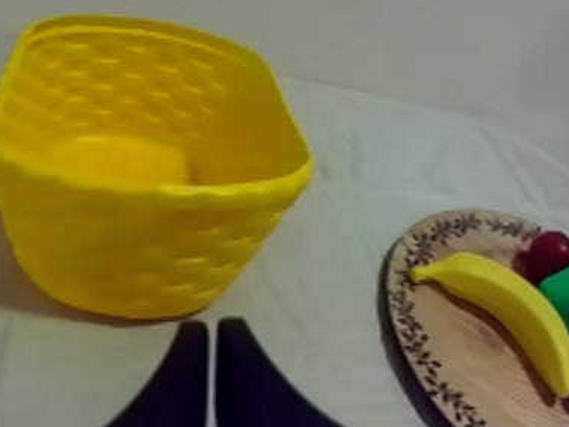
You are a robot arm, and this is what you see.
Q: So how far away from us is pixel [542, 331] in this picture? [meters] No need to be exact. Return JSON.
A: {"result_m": 0.41}
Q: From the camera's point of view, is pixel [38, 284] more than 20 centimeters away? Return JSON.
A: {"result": true}
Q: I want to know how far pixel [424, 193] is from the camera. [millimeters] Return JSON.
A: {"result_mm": 582}
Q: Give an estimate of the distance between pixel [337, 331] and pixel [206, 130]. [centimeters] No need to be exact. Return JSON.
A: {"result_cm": 21}
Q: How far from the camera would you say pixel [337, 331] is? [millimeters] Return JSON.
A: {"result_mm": 400}
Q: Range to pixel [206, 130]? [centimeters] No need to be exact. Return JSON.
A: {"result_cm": 49}
